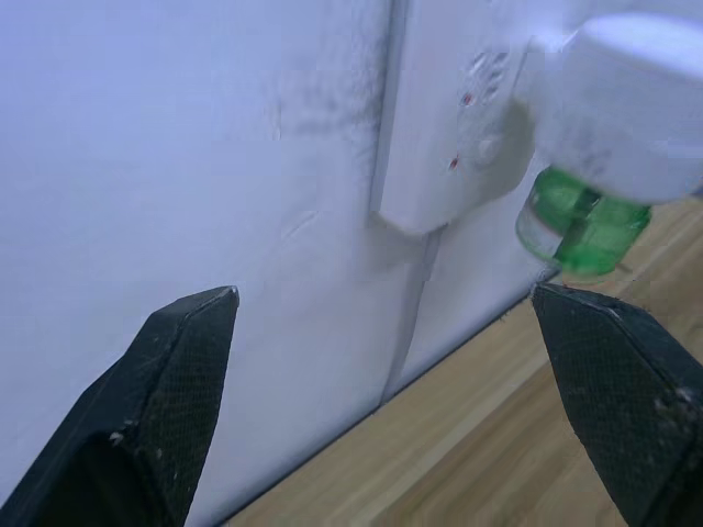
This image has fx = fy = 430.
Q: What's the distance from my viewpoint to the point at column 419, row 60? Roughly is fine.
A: Its depth is about 14cm.
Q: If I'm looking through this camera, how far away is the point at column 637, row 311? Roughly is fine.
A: The camera is 8cm from the point at column 637, row 311.
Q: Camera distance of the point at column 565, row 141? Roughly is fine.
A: About 16cm from the camera.
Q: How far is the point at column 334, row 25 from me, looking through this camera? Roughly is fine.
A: Approximately 15cm.
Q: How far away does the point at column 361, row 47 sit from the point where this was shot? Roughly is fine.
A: Looks like 16cm.
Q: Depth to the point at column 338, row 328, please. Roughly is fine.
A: Estimated at 24cm.
